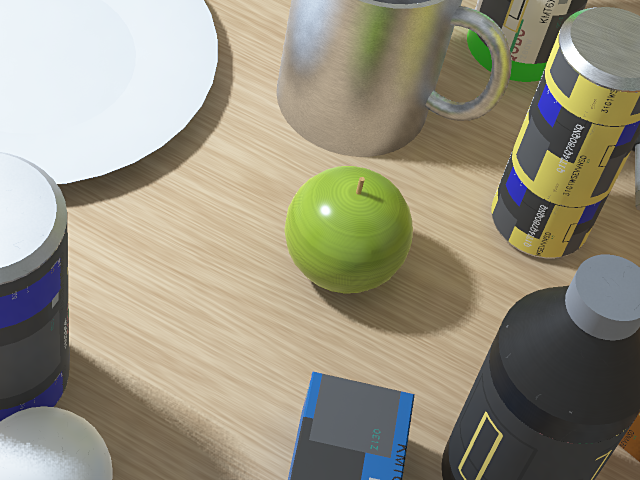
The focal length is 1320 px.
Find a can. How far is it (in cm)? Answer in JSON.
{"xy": [573, 135], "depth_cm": 61.2}
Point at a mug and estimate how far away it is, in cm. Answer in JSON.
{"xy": [377, 70], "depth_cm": 66.0}
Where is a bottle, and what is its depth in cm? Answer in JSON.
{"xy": [555, 382], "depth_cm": 50.2}
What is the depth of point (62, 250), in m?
0.513
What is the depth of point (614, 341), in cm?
49.4
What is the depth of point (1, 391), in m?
0.551
